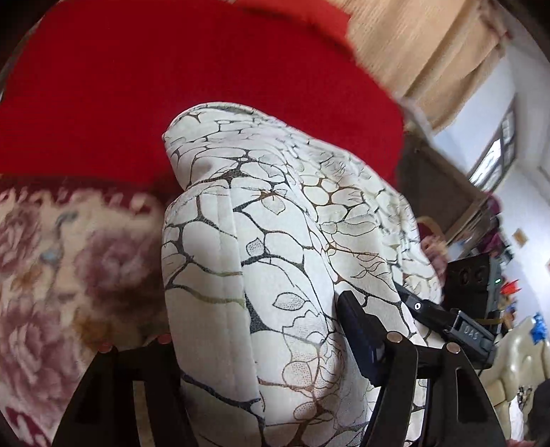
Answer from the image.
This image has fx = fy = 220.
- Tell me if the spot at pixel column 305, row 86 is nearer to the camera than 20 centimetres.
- no
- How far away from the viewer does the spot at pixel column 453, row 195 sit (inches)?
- Around 26.8 inches.
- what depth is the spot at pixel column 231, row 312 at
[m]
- About 0.072 metres from the camera.
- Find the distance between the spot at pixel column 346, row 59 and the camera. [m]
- The depth is 0.483 metres.
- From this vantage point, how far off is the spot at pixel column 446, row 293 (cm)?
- 15.1 centimetres.
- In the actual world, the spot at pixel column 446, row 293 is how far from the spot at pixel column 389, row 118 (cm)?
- ~68.4 centimetres
